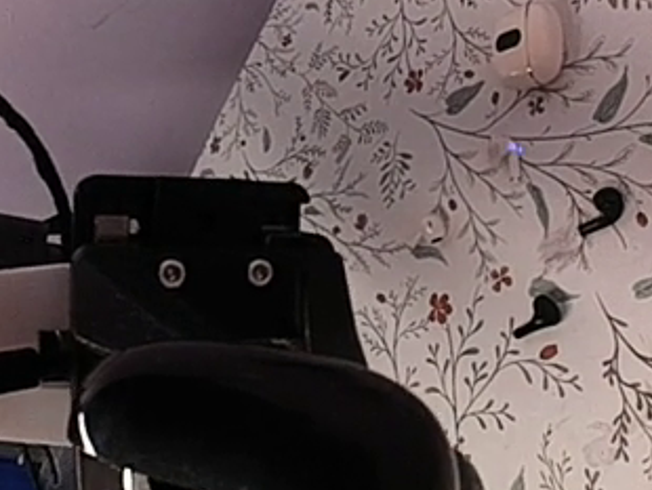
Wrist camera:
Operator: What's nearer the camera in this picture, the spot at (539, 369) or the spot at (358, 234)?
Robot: spot at (539, 369)
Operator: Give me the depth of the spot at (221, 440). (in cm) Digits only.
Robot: 8.2
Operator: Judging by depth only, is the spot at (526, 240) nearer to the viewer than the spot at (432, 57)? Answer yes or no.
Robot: Yes.
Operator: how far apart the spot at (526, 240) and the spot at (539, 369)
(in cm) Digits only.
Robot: 7.3
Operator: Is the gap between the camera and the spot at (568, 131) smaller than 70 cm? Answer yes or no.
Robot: Yes.
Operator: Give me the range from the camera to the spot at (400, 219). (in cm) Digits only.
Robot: 46.8
